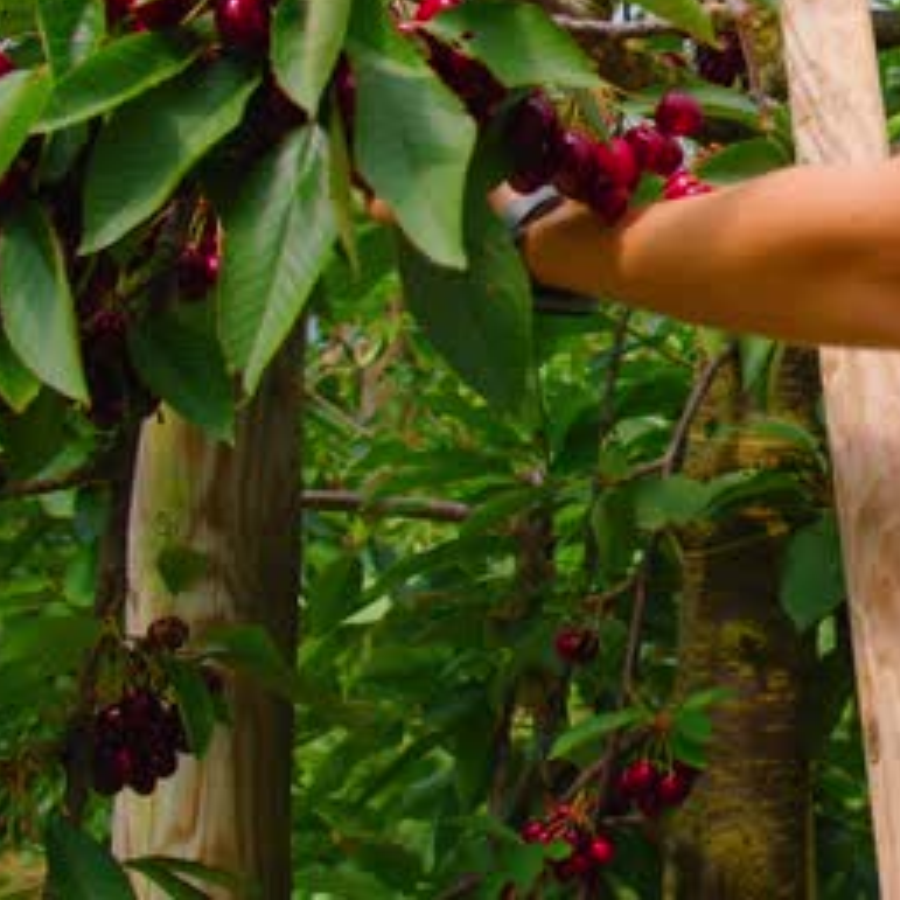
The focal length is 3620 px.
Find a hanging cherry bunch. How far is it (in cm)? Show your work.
Location: (134, 719)
Endpoints: (106, 796), (173, 618)
Size in the image = sqrt((173 - 106)^2 + (796 - 618)^2) = 190 px
Real size: about 10.0 cm
Distance = focal length * real size / size in the image = 3620 * 10.0 / 190 = 190.5 cm
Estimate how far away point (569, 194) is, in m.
1.70
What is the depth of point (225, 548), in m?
2.06
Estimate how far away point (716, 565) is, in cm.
229.1
